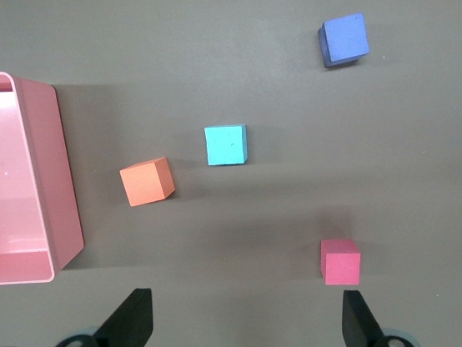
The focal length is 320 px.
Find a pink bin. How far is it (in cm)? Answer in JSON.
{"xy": [30, 240], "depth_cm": 60.0}
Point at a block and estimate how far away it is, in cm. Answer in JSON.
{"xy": [343, 42], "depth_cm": 47.6}
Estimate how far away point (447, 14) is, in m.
0.525
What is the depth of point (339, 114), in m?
0.558
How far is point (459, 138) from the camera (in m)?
0.565
